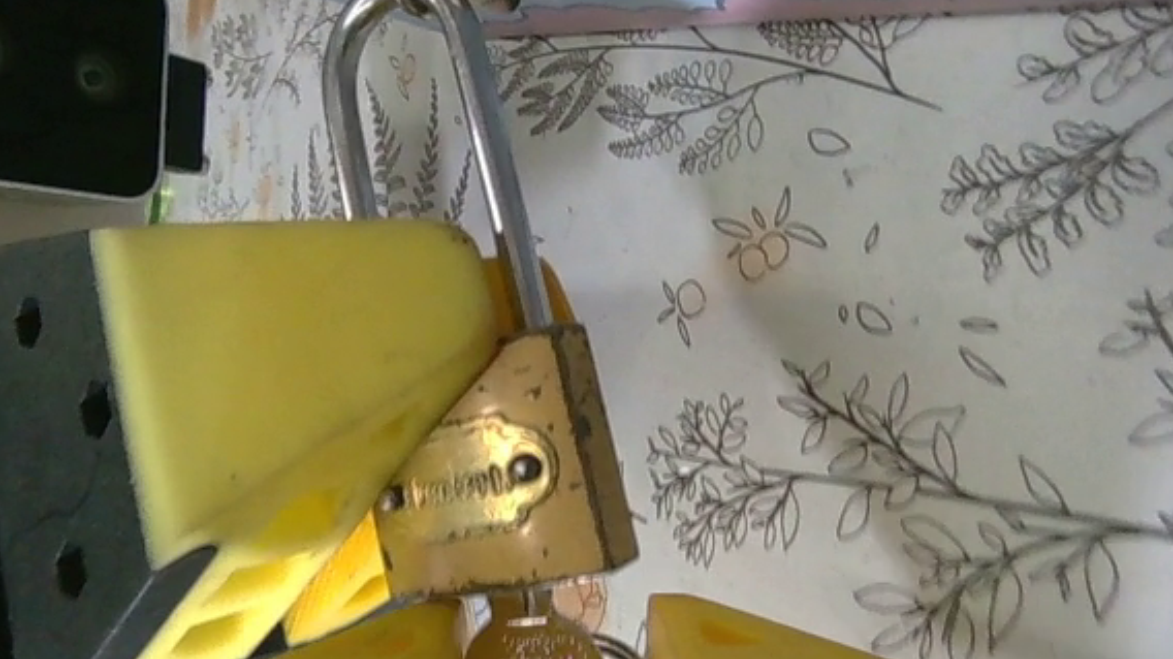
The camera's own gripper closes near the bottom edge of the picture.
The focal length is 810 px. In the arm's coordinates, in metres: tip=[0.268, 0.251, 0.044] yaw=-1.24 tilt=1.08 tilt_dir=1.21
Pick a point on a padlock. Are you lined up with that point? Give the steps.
Padlock: at (511, 503)
Spot straight below the gripper: (557, 635)
Gap right in the picture ≈ 0.010 m, ignoring height (the point only appears left of the landing spot because of the viewpoint)
Gap up in the picture ≈ 0.016 m
Picture right, in the arm's axes = (cos(yaw), sin(yaw)) = (cos(-1.24), sin(-1.24)) = (0.325, -0.946)
Picture up, in the arm's axes = (-sin(yaw), cos(yaw)) = (0.946, 0.325)
Move = gap right × picture right + gap up × picture up = 0.010 × (0.325, -0.946) + 0.016 × (0.946, 0.325) = (0.018, -0.004) m
Target = tip + move = (0.268, 0.251) + (0.018, -0.004) = (0.286, 0.247) m
Length of the move = √(0.018² + (-0.004)²) = 0.018 m
Lined up (within 0.02 m)? 0.018 < 0.02, so yes
